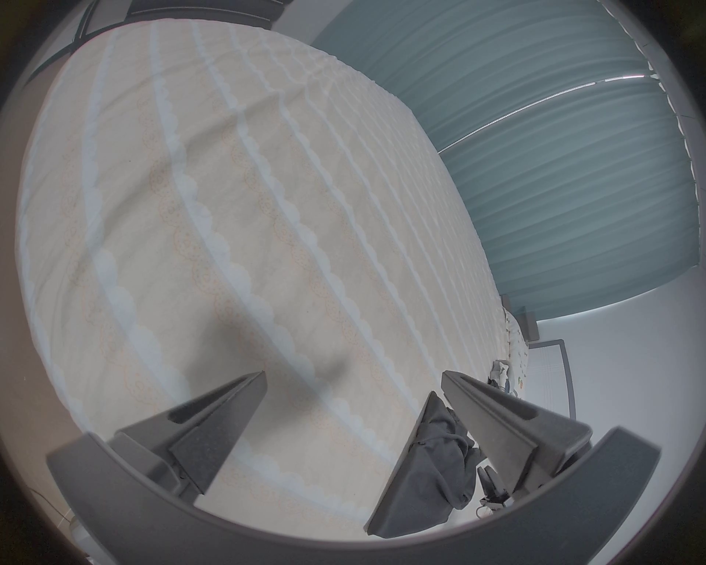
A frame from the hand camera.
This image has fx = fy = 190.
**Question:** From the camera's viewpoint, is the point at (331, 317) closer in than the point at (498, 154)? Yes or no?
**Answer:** Yes

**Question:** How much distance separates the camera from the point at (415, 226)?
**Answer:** 14.0 inches

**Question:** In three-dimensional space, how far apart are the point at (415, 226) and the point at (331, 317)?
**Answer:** 10.7 inches

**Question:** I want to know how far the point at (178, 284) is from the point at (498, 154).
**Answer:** 65.9 inches

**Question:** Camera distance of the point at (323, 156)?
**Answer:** 8.7 inches

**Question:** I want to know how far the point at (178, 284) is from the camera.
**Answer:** 3.8 inches

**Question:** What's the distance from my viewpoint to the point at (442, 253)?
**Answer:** 17.0 inches

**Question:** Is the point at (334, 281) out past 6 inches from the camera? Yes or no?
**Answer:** Yes

